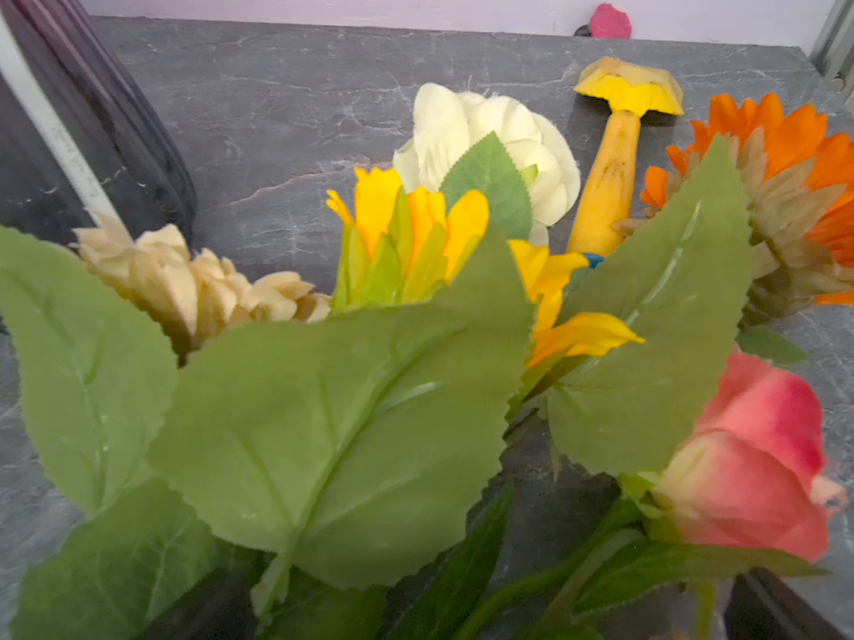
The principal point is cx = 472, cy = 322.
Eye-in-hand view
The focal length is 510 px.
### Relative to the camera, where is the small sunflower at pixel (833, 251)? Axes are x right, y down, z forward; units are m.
(0.113, -0.017, 0.166)

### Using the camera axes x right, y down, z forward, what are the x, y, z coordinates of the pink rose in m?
(0.061, 0.040, 0.120)

